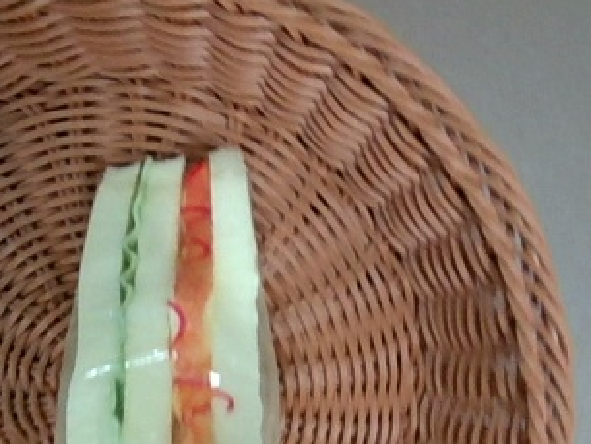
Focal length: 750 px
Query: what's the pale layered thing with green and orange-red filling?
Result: it looks like a sandwich.
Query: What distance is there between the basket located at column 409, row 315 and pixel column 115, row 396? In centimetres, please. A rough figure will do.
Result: 11 centimeters
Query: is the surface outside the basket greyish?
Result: yes, it's a plain greyish surface.
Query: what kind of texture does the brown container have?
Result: a woven wicker texture
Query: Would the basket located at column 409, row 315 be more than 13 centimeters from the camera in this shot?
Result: yes
